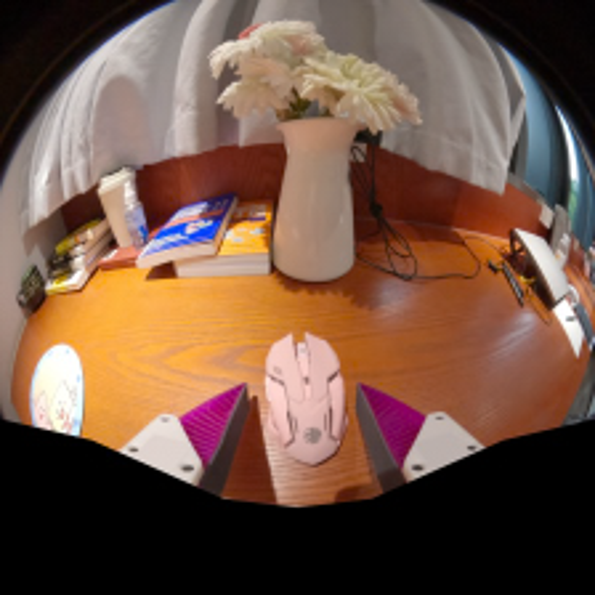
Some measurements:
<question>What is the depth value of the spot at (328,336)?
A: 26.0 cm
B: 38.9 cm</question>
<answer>A</answer>
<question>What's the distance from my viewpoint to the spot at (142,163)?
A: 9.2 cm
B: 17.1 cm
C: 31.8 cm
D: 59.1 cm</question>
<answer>C</answer>
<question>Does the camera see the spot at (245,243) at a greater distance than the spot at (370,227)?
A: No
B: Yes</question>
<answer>A</answer>
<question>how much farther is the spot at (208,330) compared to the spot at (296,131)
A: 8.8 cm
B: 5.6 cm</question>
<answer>B</answer>
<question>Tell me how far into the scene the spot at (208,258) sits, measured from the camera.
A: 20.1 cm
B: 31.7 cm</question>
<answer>B</answer>
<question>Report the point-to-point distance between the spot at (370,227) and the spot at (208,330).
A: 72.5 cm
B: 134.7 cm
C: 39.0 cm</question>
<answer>C</answer>
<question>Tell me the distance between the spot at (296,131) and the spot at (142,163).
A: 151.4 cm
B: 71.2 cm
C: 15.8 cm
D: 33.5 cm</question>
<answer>D</answer>
